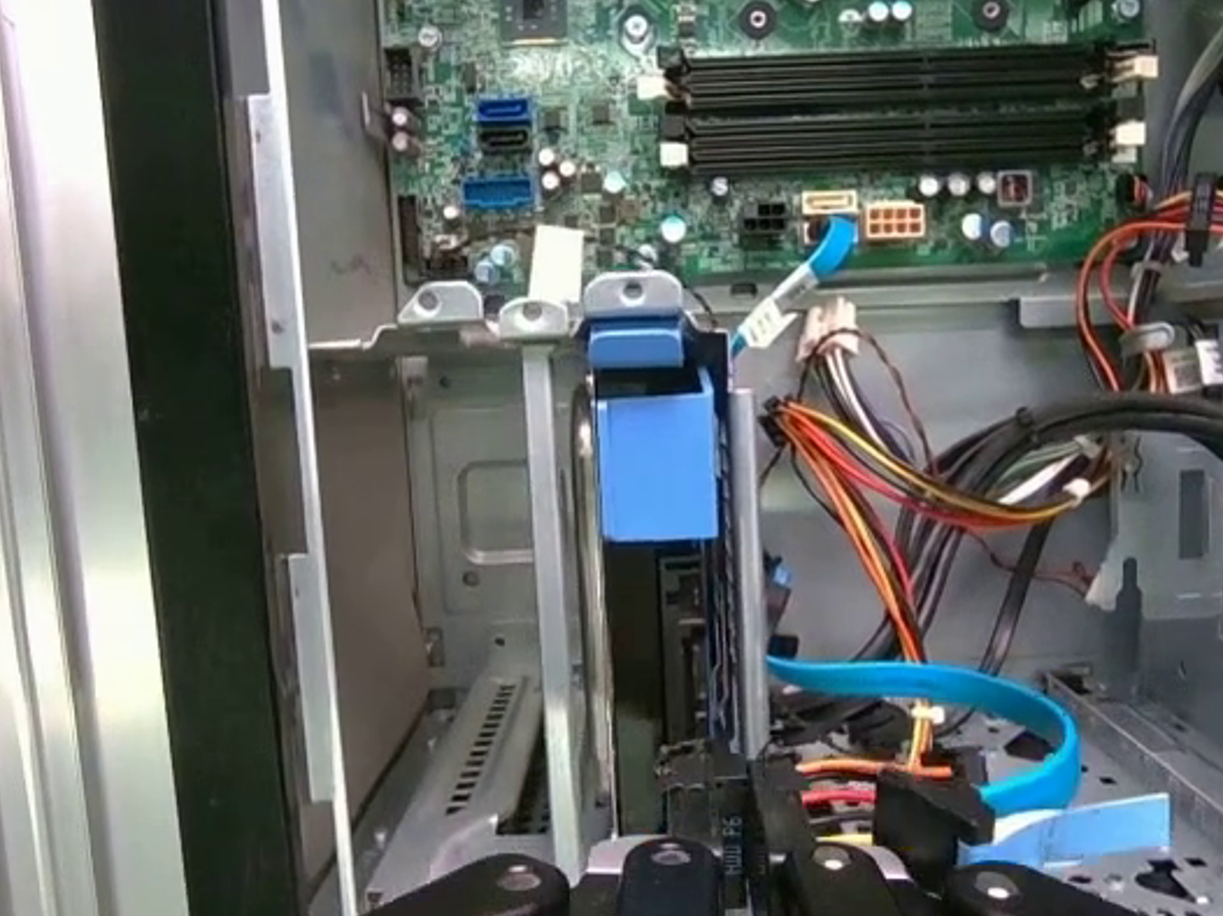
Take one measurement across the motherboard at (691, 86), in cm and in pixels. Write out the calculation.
Actual span ≈ 24.3 cm
Opposite edges: (384, 86), (1140, 86)
Span in the image = 1140 - 384 = 756 px
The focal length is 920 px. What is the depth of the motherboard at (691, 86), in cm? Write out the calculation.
Distance = focal length * actual span / span in the image = 920 * 24.3 / 756 = 29.6 cm
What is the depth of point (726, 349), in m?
0.179
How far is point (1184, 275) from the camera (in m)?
0.284
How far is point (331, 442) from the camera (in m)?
0.242
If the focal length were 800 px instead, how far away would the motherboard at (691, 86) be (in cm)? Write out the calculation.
Distance = focal length * actual span / span in the image = 800 * 24.3 / 756 = 25.7 cm
